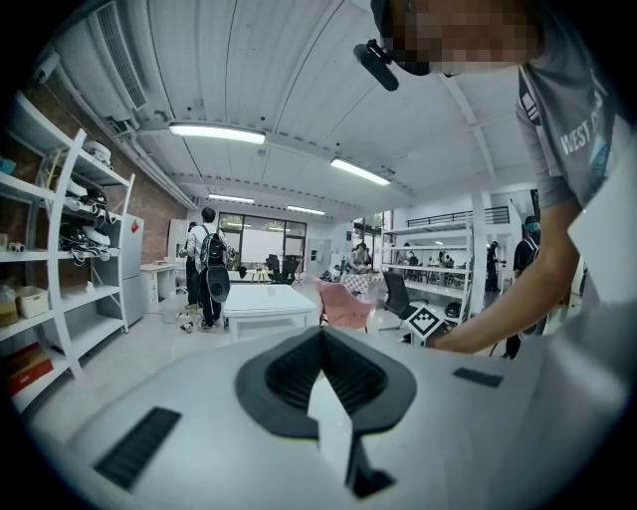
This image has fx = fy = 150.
Report the depth value at the spot at [336, 253].
=> 4.48 m
Is the spot at [237, 277] less than 3 m from the camera? Reply YES or NO.
=> NO
If I'm looking through this camera, how far away is the spot at [221, 221]?
=> 3.68 m
Estimate how far from the lens the spot at [349, 143] is.
=> 1.65 m
In the actual world, the spot at [329, 316] is how far from the spot at [325, 198]?
=> 3.07 m
The spot at [279, 183] — depth?
=> 2.92 m
How far away does the spot at [325, 198] sit from the point where this was shot?
=> 3.69 m
